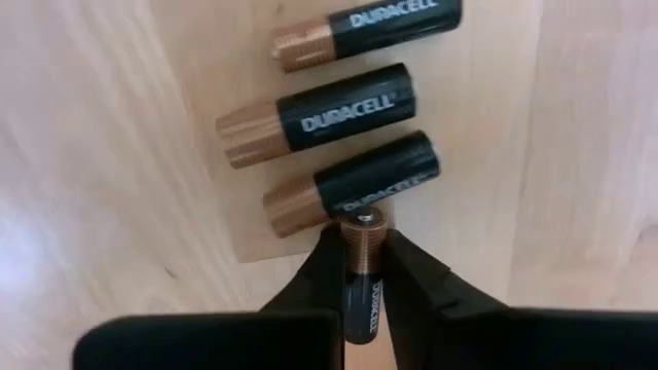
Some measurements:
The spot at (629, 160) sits 8.8 cm from the camera.
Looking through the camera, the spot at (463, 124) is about 7.9 cm away.
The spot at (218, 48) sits 6.5 cm from the camera.
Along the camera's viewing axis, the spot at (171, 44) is 6.4 cm out.
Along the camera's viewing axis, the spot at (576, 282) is 10.7 cm out.
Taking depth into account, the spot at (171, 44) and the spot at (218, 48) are 0.9 cm apart.
